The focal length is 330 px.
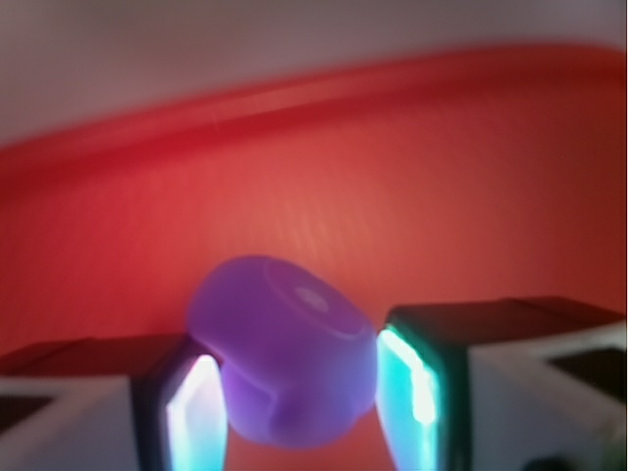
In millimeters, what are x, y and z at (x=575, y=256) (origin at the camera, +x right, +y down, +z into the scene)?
(143, 8, 156)

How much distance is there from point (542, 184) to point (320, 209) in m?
0.11

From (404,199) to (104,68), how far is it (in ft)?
0.43

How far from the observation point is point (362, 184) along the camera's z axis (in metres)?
0.14

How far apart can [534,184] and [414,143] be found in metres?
0.07

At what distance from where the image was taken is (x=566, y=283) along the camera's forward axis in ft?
0.51

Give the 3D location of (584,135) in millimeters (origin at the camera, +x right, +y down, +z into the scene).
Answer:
(150, -55, 155)

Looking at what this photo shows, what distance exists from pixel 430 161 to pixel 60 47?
153 mm

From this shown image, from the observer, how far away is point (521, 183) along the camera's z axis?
0.15 meters

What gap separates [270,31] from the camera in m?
0.12

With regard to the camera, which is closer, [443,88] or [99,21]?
[99,21]

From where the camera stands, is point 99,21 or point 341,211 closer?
point 99,21

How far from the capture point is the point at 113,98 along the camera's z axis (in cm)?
12.1

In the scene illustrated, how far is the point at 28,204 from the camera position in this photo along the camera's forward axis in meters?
0.13

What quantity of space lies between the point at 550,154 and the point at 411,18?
0.10 meters

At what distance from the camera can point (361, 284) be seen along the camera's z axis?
0.481ft

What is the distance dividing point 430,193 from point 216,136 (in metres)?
0.10

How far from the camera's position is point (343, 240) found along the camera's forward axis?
14.5cm

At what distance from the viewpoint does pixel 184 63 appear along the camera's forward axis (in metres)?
0.12

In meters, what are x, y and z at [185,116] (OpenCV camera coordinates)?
(-0.045, -0.050, 0.129)

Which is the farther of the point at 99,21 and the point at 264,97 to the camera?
the point at 264,97
